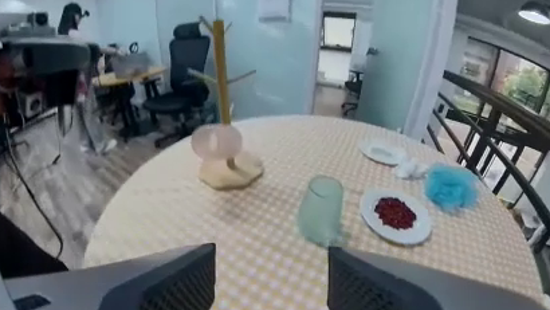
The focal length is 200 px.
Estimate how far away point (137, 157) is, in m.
1.836
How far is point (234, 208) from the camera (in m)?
0.386
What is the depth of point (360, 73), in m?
3.037
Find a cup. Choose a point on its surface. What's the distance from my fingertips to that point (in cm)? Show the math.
Where the fingertips would meet: pixel (260, 246), depth ≈ 10.7 cm
Cup: pixel (321, 210), depth ≈ 30.1 cm
Ahead = object depth − fingertip depth = 30.1 − 10.7 = 19.4 cm
Right of the fingertips ≈ 8.1 cm
Down from the fingertips ≈ 3.8 cm
Total distance = √(ahead² + right² + down²) = √(19.4² + 8.1² + 3.8²) = 21.4 cm
